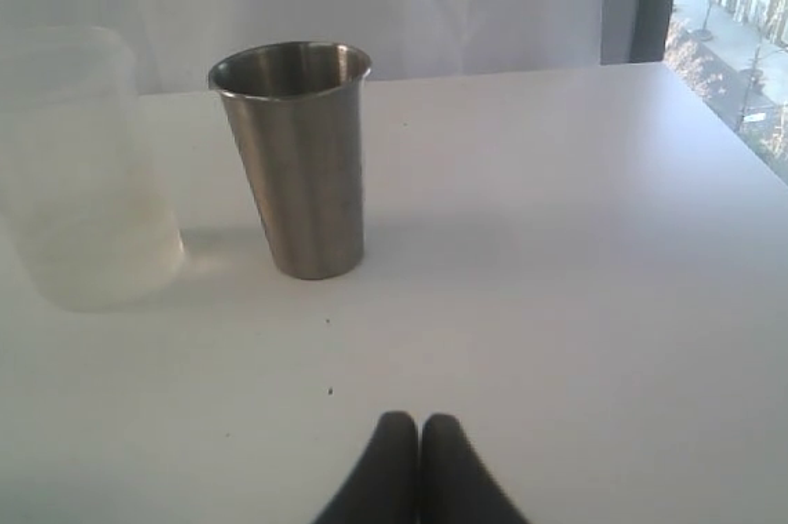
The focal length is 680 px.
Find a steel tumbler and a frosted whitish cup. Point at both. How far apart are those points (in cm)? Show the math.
Steel tumbler: at (296, 155), depth ≈ 36.6 cm
Frosted whitish cup: at (72, 173), depth ≈ 36.9 cm
Offset in the image plane ≈ 12.1 cm
Depth offset = 36.9 − 36.6 = 0.3 cm
Total distance = √(offset in the image plane² + depth offset²) = √(12.1² + 0.3²) = 12.1 cm
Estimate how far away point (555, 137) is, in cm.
58.5
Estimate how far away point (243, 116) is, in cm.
35.6
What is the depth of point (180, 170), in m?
0.580
